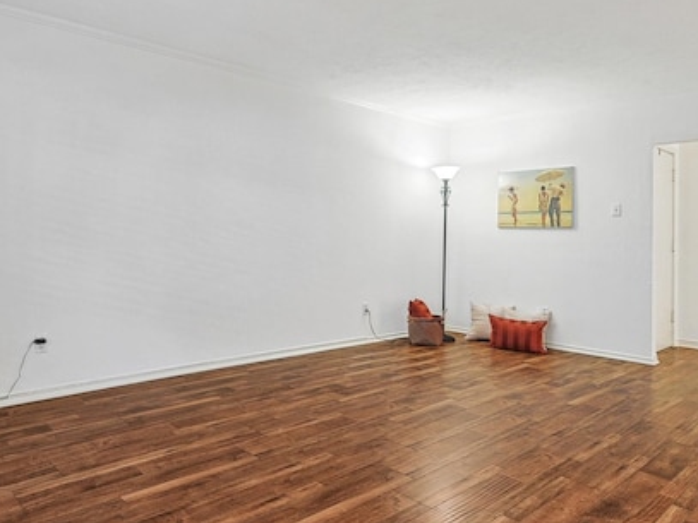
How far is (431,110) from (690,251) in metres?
3.24

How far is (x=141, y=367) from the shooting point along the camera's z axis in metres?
3.97

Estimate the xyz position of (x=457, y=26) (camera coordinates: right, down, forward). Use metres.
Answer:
(0.69, -1.55, 3.65)

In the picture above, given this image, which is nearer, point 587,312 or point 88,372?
point 88,372

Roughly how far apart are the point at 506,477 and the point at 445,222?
4.40 metres

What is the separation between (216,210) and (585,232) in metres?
3.77

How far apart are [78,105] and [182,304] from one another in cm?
167

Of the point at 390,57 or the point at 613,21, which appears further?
the point at 390,57

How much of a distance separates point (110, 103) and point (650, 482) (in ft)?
12.7

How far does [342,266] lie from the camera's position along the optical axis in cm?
563

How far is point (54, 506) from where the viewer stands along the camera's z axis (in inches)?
84.1

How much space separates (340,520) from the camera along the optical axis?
7.24 ft

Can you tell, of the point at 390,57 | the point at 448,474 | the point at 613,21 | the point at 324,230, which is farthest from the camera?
the point at 324,230

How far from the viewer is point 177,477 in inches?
97.4

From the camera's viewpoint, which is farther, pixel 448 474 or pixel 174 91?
pixel 174 91

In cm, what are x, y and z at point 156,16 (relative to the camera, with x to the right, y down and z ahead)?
(-126, -161, 337)

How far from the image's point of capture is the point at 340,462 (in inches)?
109

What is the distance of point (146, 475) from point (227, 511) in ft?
1.69

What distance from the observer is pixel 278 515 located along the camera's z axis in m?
2.21

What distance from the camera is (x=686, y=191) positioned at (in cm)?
662

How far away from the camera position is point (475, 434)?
10.8 feet

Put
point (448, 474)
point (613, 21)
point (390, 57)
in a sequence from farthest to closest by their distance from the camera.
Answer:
point (390, 57), point (613, 21), point (448, 474)

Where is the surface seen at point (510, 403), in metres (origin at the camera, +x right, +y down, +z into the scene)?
(1.06, 0.95, 3.95)
